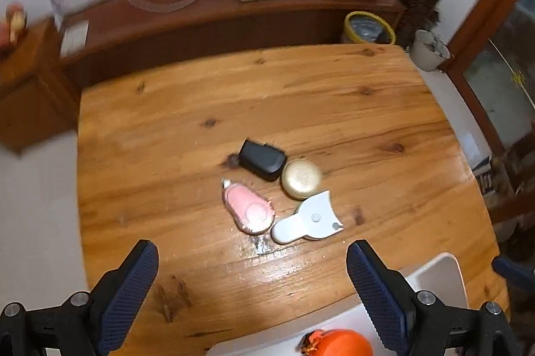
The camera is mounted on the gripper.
The estimated length of the pink correction tape is seven centimetres.
From the image, the width of the pink correction tape is estimated at four centimetres.
By my estimate, the pink correction tape is thirty-one centimetres from the camera.
